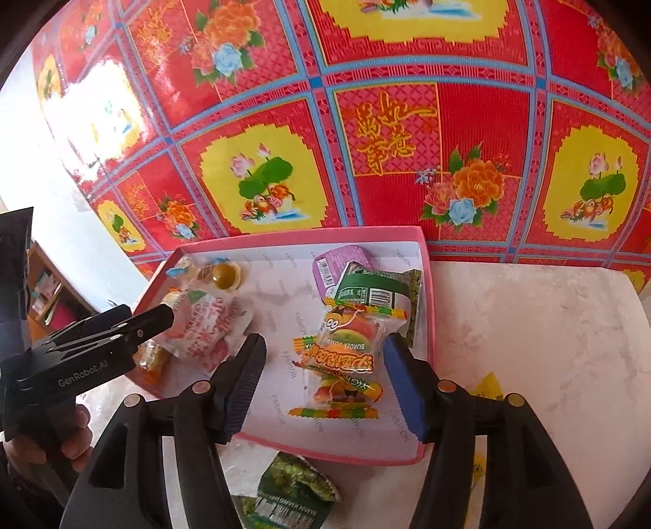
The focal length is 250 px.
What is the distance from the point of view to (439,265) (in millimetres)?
203

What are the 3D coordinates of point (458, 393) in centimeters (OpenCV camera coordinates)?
(4.4, 4.0, 6.8)

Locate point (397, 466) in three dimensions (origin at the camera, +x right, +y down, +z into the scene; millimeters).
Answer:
(41, 112, 108)

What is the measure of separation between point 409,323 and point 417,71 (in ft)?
0.518

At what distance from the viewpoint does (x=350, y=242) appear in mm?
220

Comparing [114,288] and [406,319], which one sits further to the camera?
[114,288]

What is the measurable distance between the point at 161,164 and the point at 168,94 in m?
0.079

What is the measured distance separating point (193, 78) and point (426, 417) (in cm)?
24.3

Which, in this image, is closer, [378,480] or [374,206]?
[378,480]

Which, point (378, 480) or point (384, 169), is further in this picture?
point (384, 169)

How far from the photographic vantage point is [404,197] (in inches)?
6.97

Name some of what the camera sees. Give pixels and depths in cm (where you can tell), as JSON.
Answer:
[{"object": "green pea packet", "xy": [293, 484], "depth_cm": 9.3}, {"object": "pink shallow box", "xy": [428, 285], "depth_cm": 15.4}, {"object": "pink pouch", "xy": [208, 326], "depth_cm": 17.8}, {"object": "burger gummy packet", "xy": [346, 350], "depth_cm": 13.4}, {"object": "yellow wrapper", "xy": [488, 387], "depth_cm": 11.3}, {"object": "purple tin", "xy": [338, 265]}]

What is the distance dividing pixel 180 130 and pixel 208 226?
0.115m

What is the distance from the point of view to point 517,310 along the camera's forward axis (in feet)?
0.494

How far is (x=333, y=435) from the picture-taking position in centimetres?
13.0

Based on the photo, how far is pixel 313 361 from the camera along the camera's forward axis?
0.440 feet

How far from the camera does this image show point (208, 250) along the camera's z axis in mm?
270

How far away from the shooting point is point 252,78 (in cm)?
12.7
